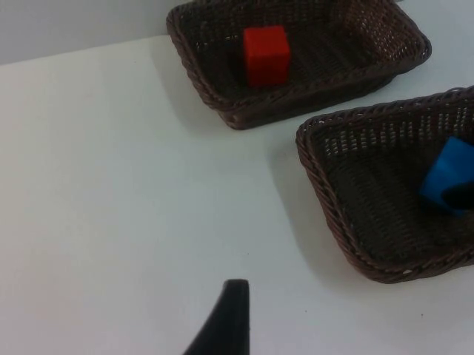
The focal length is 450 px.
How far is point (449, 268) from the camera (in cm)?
40.0
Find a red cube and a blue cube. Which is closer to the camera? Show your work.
Red cube: pixel (265, 44), depth ≈ 53.8 cm
Blue cube: pixel (453, 168), depth ≈ 45.3 cm
Compare the depths: 45.3 < 53.8
Closer to the camera: blue cube
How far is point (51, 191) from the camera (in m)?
0.50
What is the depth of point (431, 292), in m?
0.45
